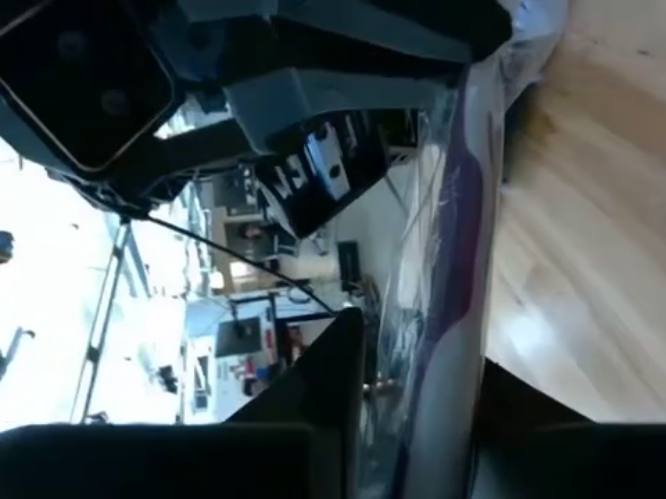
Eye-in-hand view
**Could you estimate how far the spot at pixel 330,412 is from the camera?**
60 mm.

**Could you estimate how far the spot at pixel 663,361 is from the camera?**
255 mm.

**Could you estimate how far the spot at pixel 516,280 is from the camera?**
402 mm.

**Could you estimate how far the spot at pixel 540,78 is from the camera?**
335 mm.

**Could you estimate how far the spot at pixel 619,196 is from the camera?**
273 mm.

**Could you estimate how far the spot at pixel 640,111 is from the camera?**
252 mm.

